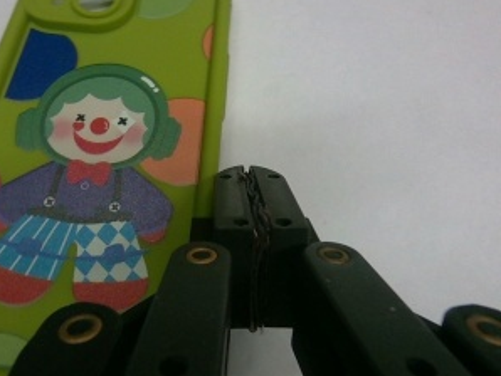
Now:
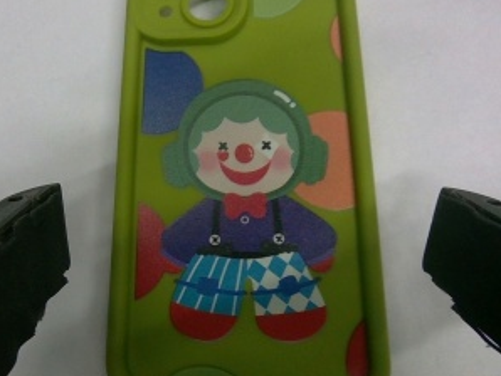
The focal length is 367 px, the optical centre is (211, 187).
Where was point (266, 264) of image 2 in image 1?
[96, 230]
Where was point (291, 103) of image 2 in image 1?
[155, 88]
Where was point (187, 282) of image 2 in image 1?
[8, 241]
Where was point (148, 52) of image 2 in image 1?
[32, 32]
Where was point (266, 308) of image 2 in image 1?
[86, 274]
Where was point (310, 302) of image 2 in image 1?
[133, 273]
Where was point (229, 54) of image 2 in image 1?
[107, 42]
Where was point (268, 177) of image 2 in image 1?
[117, 149]
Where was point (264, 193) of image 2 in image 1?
[110, 163]
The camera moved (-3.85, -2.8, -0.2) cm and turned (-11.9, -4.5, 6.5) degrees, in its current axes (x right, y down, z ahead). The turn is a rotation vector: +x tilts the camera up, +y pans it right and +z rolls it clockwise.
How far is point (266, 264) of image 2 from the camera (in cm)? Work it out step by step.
In image 1: (96, 230)
Lens distortion: small
Corrected for the turn = (96, 230) rotated by (11.9, 4.5, -6.5) degrees = (129, 164)
Disparity in x = 129 - 266 = -137 px
Pixels from centre = 129 - 211 = -82 px
Depth = (focal length * move right - pixels from centre * move ahead) / disparity = (367 * (-3.85) - (-82) * (-0.2)) / (-137) = (-1412.95 - 16.4) / (-137) = -1429.35 / (-137) = 10.4 cm
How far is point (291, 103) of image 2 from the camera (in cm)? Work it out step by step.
In image 1: (155, 88)
Lens distortion: small
Corrected for the turn = (155, 88) rotated by (11.9, 4.5, -6.5) degrees = (165, 8)
Disparity in x = 165 - 291 = -126 px
Pixels from centre = 165 - 211 = -46 px
Depth = (focal length * move right - pixels from centre * move ahead) / disparity = (367 * (-3.85) - (-46) * (-0.2)) / (-126) = (-1412.95 - 9.2) / (-126) = -1422.15 / (-126) = 11.3 cm
